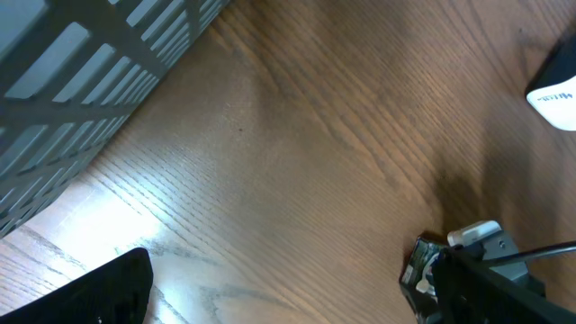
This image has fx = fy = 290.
**is the spot at (347, 187) closer than 0.17 metres to the camera**
No

**is the spot at (413, 15) closer than 0.61 metres to the camera**
Yes

**is the spot at (22, 56) closer than 0.04 metres to the camera**
No

**is the spot at (114, 269) closer than 0.13 metres to the camera**
Yes

**is the spot at (398, 184) closer than 0.6 metres to the camera**
Yes

**is the spot at (310, 143) closer than 0.2 metres to the camera**
No

**does the spot at (346, 168) sit further than 0.6 metres away from the lens**
No

**Kindly provide the distance between the spot at (114, 269) and the spot at (22, 56). Give it in m. Number only.**
0.065

